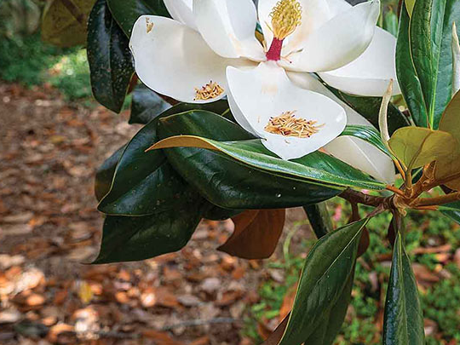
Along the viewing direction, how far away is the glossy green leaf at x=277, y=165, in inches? approximately 22 in
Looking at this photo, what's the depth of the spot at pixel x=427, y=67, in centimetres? approximately 57 cm
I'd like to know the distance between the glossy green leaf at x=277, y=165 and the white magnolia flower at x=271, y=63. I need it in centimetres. approximately 8 cm
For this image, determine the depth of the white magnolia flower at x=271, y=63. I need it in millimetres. approximately 575 mm
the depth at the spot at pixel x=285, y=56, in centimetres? approximately 58 cm
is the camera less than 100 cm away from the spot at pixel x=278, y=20 yes
